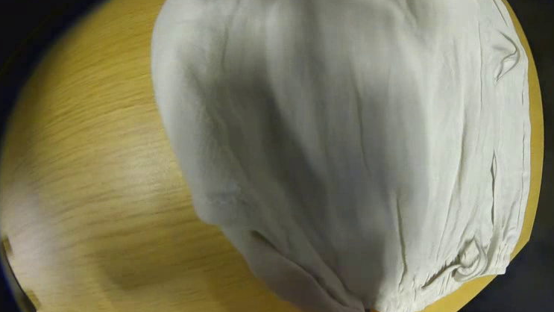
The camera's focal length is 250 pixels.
- Which is further into the scene, the surface at 265,74 or the surface at 546,284? Reply in plain English.
- The surface at 546,284 sits farther back.
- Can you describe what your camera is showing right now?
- I'm looking at a pale, off-white piece of cloth or clothing lying on a surface. The cloth is wrinkled, with gathered parts and what look like loops or ties near its edge. The corners of the view are dark.
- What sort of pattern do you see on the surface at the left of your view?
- It has a streaky wood-grain pattern.
- What depth does the camera see the surface at 221,248 at? Reply in plain English.
- Looks like 0.105 meters.
- How much is the distance from the point at pixel 349,118 to the surface at 265,74? Reply in plain English.
- About 0.047 meters.
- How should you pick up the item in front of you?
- I should pinch a fold gently and lift slowly, so it doesn't snag or get pulled out of shape.
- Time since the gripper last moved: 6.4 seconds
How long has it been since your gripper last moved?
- My gripper last moved 6.4 seconds ago.
